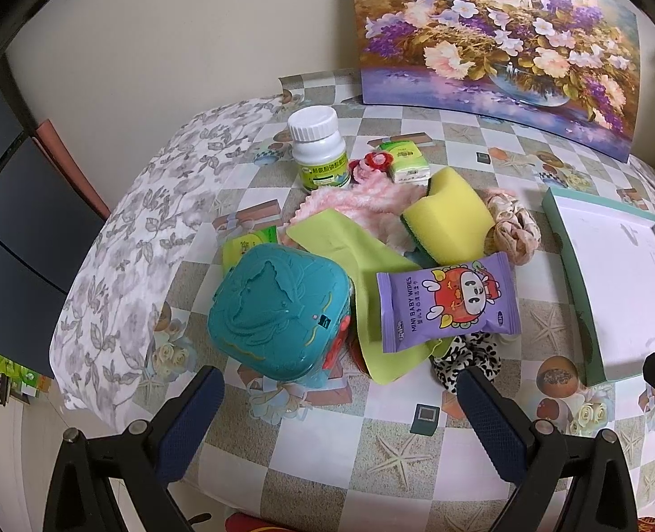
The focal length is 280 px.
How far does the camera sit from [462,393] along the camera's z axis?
95 mm

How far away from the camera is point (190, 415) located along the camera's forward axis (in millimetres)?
74

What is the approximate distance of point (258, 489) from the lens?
0.551 ft

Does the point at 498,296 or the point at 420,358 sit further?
the point at 420,358

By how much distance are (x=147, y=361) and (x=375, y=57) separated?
568mm

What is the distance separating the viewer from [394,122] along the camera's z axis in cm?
40.0

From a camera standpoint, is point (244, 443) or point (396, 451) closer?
point (396, 451)

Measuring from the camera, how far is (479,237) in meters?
0.21

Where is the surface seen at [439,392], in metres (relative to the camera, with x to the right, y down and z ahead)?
(0.090, 0.100, 0.191)

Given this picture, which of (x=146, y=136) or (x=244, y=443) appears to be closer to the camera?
(x=244, y=443)

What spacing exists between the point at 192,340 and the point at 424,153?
37.3 centimetres

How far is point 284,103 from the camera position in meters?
0.52

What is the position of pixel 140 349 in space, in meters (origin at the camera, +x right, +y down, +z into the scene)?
(-0.225, 0.093, 0.264)

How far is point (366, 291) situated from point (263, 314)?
0.10 meters

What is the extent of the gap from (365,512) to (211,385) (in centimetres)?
16.9

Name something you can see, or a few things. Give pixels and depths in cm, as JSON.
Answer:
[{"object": "pink fluffy cloth", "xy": [362, 201], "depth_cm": 28.8}, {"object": "green cloth", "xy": [362, 269], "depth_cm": 24.8}, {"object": "yellow sponge", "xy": [448, 217], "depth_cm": 19.6}, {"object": "purple wipes pack", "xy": [448, 307], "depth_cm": 17.1}, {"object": "leopard scrunchie", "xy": [468, 356], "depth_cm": 18.2}]

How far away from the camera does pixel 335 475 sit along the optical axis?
0.17 meters

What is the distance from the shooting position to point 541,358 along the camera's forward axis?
0.599ft
